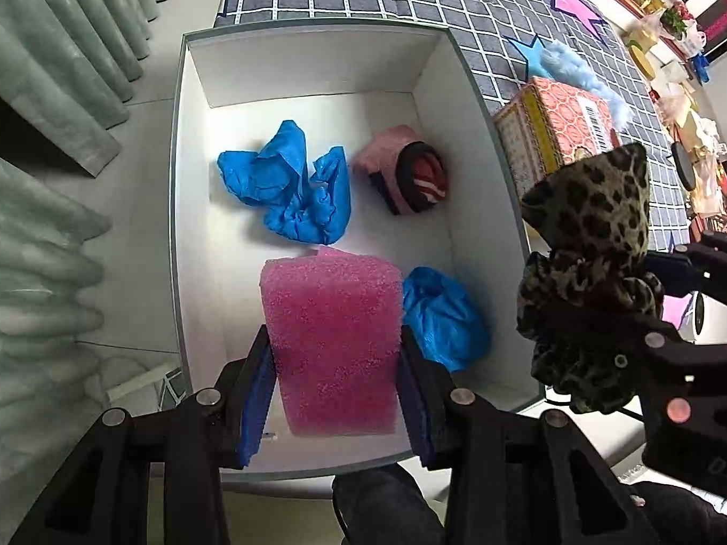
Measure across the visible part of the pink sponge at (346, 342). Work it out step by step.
Actual size ≈ 4.3 cm
Opposite edges: (270, 342), (400, 342)
Size in the image = 400 - 270 = 130 px
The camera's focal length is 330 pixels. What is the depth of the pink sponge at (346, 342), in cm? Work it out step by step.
Depth = focal length × actual size / size in the image = 330 × 4.3 / 130 = 10.9 cm
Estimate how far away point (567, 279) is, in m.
0.09
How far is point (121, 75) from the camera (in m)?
0.73
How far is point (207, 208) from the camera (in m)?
0.25
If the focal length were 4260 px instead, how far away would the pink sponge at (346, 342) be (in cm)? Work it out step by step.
Depth = focal length × actual size / size in the image = 4260 × 4.3 / 130 = 140.9 cm
